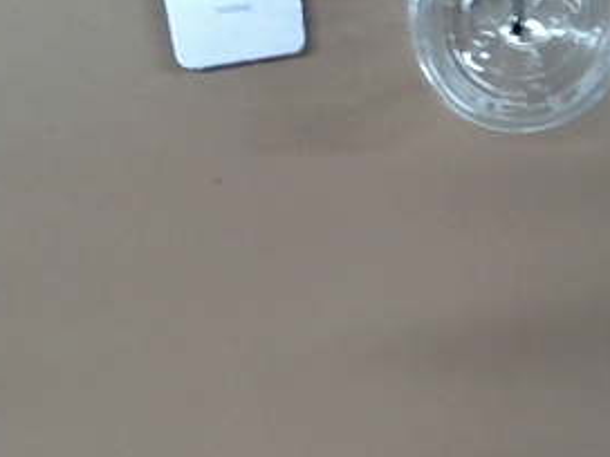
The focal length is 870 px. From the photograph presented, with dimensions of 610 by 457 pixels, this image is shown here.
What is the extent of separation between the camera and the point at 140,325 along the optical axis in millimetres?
567

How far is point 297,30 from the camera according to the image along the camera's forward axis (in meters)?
0.516

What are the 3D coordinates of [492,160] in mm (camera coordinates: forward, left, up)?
(543, -116, 41)

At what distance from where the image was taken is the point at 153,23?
20.49 inches

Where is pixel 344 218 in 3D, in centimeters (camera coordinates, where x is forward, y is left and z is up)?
(55.1, -2.5, 0.5)

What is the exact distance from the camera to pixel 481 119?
39.8cm

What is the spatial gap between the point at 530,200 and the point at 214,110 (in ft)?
0.667

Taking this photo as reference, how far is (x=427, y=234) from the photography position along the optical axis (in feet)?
1.817

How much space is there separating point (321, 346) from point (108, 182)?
0.171 m

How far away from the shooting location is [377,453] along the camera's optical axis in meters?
0.593

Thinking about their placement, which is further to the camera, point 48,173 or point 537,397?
point 537,397

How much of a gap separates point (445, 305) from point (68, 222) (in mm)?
245

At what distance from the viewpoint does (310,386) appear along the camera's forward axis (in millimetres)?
579

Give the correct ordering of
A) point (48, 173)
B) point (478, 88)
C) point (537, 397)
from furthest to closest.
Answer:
1. point (537, 397)
2. point (48, 173)
3. point (478, 88)

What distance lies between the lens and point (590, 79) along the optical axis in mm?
386

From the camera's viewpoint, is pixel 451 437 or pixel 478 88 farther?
pixel 451 437

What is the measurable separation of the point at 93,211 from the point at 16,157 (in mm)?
54

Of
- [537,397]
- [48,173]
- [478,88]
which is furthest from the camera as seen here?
[537,397]

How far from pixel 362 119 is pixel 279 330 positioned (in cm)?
14.6

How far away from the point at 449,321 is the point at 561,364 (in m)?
0.085

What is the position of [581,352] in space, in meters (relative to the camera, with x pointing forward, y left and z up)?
(0.576, -0.188, -0.084)

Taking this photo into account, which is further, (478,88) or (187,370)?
(187,370)

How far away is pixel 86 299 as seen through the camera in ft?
1.844
